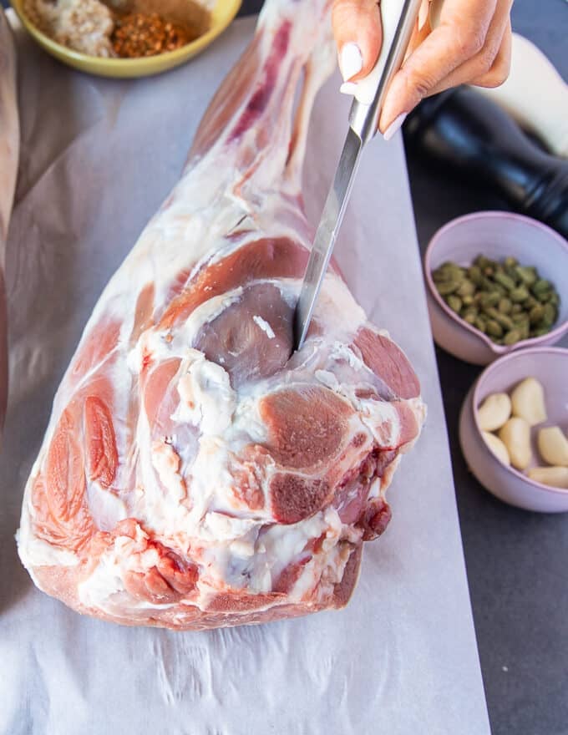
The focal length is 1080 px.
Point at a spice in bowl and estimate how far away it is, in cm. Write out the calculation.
Pixel: (499, 298)
Edges: (432, 275), (557, 316)
Apparent size = √((557 - 432)² + (316 - 275)²) = 132 px
Physical size ≈ 7.8 cm
Depth = focal length × physical size / apparent size = 1080 × 7.8 / 132 = 63.8 cm
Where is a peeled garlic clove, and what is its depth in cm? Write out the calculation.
Pixel: (517, 441)
Edges: (512, 417), (523, 468)
Apparent size = √((523 - 512)² + (468 - 417)²) = 52 px
Physical size ≈ 2.9 cm
Depth = focal length × physical size / apparent size = 1080 × 2.9 / 52 = 60.2 cm
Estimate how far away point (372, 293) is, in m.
0.593
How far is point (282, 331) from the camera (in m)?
0.463
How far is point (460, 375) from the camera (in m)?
0.642
